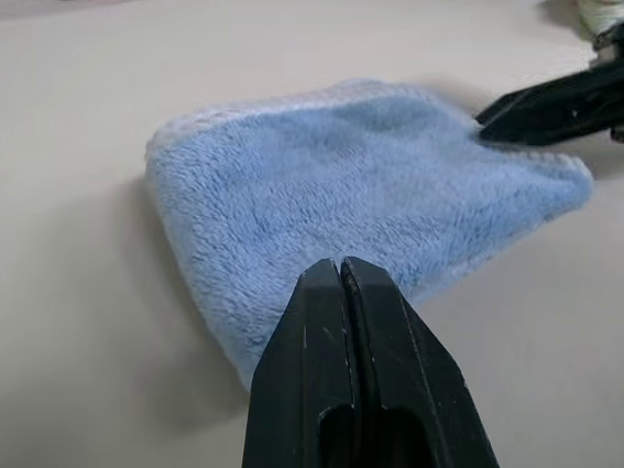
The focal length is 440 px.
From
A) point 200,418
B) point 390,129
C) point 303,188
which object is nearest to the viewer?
point 200,418

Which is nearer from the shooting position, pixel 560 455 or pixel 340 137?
pixel 560 455

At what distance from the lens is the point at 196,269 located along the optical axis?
0.429 feet

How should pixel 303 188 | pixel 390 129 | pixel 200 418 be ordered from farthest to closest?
pixel 390 129, pixel 303 188, pixel 200 418

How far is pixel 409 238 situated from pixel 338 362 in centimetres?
8.6

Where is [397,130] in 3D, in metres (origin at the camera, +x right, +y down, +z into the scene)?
(0.041, -0.049, 0.208)

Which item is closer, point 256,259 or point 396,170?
point 256,259

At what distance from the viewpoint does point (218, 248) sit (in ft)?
0.43

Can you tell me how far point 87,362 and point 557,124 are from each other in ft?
0.71

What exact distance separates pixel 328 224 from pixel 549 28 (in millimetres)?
418

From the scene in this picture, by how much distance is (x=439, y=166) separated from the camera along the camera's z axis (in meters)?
0.18

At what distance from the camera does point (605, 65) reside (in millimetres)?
198

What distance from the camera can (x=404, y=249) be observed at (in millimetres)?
139

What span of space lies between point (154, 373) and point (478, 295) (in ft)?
0.36

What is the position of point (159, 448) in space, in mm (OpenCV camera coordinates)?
(-42, 59, 116)

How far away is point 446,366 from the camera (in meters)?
0.07

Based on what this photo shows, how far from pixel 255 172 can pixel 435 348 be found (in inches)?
4.17

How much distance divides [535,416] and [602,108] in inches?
5.73

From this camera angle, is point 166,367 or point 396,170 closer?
point 166,367

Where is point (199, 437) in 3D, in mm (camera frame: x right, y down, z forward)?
(-31, 57, 118)

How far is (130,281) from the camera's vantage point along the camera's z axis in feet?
0.50

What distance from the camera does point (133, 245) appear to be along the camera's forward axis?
0.544 ft

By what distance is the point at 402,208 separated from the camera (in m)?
0.15
